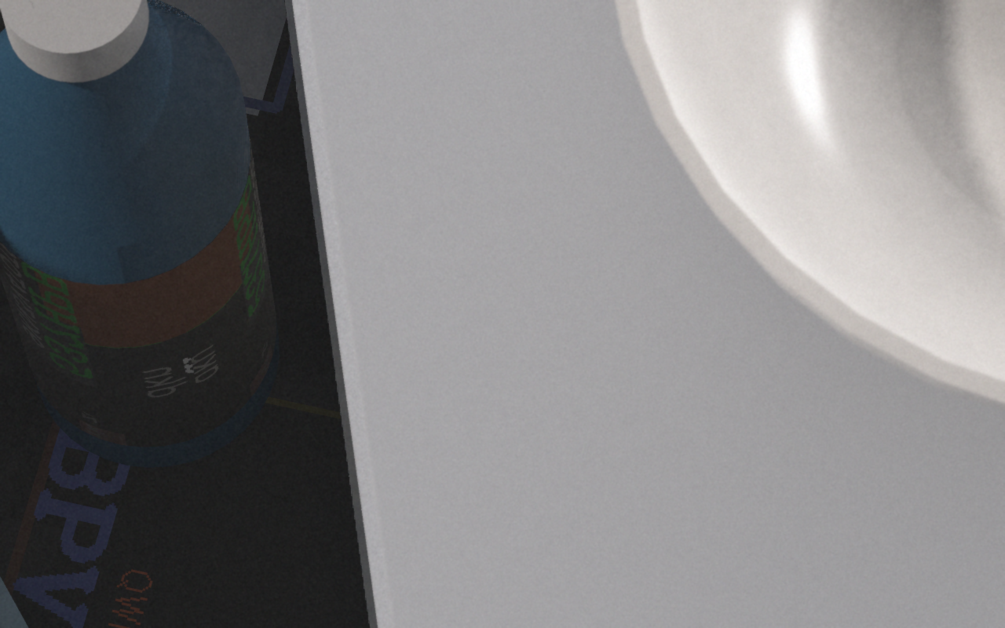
The surface at (909, 70) — depth?
Answer:
0.502 m.
camera to the surface at (108, 359) distance pls
Answer:
0.788 m.
From the camera's point of view, is the surface at (137, 494) more than 1.7 m away? Write 1 for yes and 0 for no.
Answer:
0
From this vantage point, how far off is the surface at (199, 407)?
Answer:
0.826 m.
Need depth of the surface at (541, 467) from the camera.
Answer:
0.481 m.
For this image, determine the depth of the surface at (865, 202).
Answer:
0.490 m.
Find out if the surface at (321, 85) is farther than 0.93 m from the camera
Write 1 for yes and 0 for no.
Answer:
0
How far would I have to move to get from the surface at (541, 467) to the surface at (909, 70) in a straight line?
Answer:
0.084 m.
